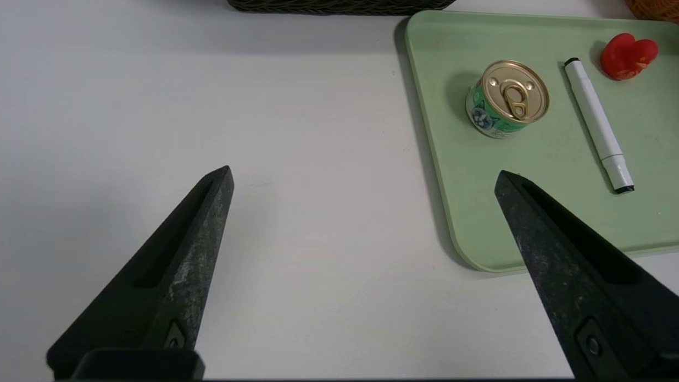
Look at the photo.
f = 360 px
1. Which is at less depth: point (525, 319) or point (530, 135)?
Should be point (525, 319).
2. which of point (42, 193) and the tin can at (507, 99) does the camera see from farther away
It would be the tin can at (507, 99).
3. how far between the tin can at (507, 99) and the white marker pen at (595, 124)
My estimate is 11.8 centimeters.
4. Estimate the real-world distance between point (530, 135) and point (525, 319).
approx 17.5 centimeters
